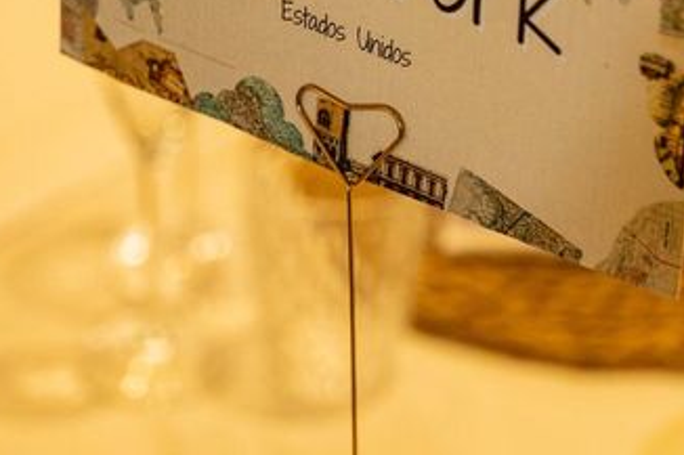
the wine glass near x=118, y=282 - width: 9 centimetres
